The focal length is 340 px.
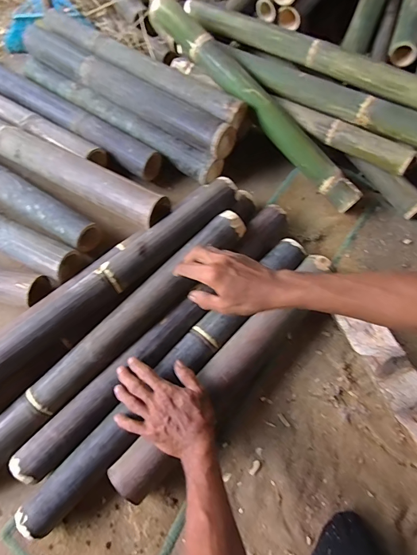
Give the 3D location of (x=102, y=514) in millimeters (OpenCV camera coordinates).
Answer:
(-172, 387, 550)

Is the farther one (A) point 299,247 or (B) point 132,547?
(A) point 299,247

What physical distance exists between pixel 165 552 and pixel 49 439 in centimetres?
25.3

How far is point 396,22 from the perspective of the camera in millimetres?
836

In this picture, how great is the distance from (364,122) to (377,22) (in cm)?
31.2

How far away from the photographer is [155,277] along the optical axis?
63.1cm

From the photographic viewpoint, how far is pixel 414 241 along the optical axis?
0.742m

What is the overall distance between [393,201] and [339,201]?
0.129 meters

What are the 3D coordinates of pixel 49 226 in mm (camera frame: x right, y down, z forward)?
(-334, -108, 709)

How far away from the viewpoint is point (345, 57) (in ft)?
2.373

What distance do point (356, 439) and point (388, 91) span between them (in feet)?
2.297

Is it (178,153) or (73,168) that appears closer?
(73,168)

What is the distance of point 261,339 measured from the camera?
1.931 feet

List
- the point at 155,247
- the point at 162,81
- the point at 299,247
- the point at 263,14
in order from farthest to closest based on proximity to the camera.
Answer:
the point at 263,14
the point at 162,81
the point at 299,247
the point at 155,247

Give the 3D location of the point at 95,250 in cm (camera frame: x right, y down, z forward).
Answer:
(-24.9, -6.0, 74.3)

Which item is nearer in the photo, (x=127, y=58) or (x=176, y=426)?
(x=176, y=426)

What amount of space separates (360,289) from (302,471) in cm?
35.7

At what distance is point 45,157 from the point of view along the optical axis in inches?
28.12

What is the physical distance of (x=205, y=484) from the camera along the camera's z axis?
1.409 feet

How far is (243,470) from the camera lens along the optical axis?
22.57 inches

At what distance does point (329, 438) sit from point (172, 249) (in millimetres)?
438

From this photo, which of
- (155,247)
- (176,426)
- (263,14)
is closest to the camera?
(176,426)

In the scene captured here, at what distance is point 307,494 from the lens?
1.831ft
